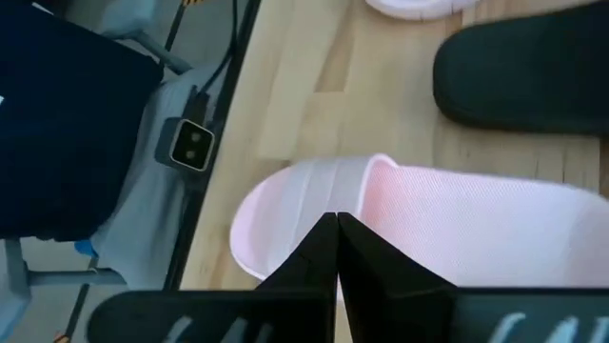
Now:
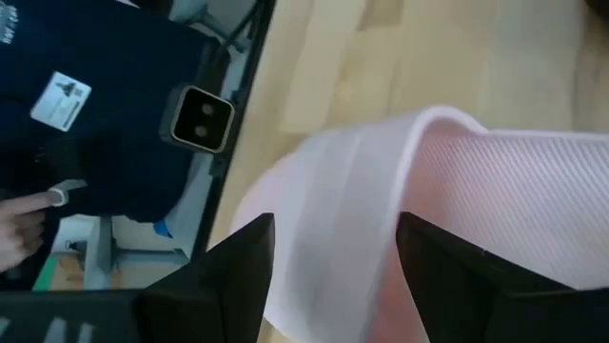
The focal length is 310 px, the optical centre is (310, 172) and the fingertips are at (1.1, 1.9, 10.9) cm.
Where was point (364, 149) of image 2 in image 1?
[340, 176]
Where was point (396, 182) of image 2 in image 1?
[359, 199]
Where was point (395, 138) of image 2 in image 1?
[357, 171]
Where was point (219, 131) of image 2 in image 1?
[203, 154]
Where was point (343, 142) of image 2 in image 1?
[325, 170]
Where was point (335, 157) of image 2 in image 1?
[321, 179]
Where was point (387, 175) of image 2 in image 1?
[355, 192]
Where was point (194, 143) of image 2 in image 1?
[186, 164]
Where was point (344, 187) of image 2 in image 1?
[327, 202]
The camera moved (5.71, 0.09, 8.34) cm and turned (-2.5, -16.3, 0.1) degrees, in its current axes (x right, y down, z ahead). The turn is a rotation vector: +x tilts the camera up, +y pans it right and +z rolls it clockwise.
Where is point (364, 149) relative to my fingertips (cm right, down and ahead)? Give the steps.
Same point in image 1: (340, 176)
Lens distortion: small
Corrected for the turn = (340, 176) rotated by (2.5, 16.3, -0.1) degrees = (434, 162)
Parallax in x = 434 - 364 = 70 px
Pixels from centre = 434 - 310 = 124 px
Depth = (focal length * move right - pixels from centre * move ahead) / parallax = (310 * 5.71 - 124 * 8.34) / 70 = (1770.1 - 1034.16) / 70 = 735.94 / 70 = 10.5 cm
Right of the camera = (x - centre x) * depth / focal length = (364 - 310) * 10.5 / 310 = 1.8 cm
Down from the camera = (y - centre y) * depth / focal length = (149 - 172) * 10.5 / 310 = -0.8 cm
From the fingertips = (right, down, depth) - fingertips = (1.8, -0.8, 10.5) - (1.1, 1.9, 10.9) = (0.7, -2.7, -0.4) cm
Is that point where the fingertips would close? no
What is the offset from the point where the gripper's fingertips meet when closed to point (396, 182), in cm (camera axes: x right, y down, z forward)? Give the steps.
Same point in image 1: (359, 199)
Lens distortion: small
Corrected for the turn = (359, 199) rotated by (2.5, 16.3, -0.1) degrees = (456, 187)
Parallax in x = 456 - 396 = 60 px
Pixels from centre = 456 - 310 = 146 px
Depth = (focal length * move right - pixels from centre * move ahead) / parallax = (310 * 5.71 - 146 * 8.34) / 60 = (1770.1 - 1217.64) / 60 = 552.46 / 60 = 9.2 cm
Right of the camera = (x - centre x) * depth / focal length = (396 - 310) * 9.2 / 310 = 2.6 cm
Down from the camera = (y - centre y) * depth / focal length = (182 - 172) * 9.2 / 310 = 0.3 cm
From the fingertips = (right, down, depth) - fingertips = (2.6, 0.3, 9.2) - (1.1, 1.9, 10.9) = (1.5, -1.6, -1.7) cm
Is that point where the fingertips would close? no
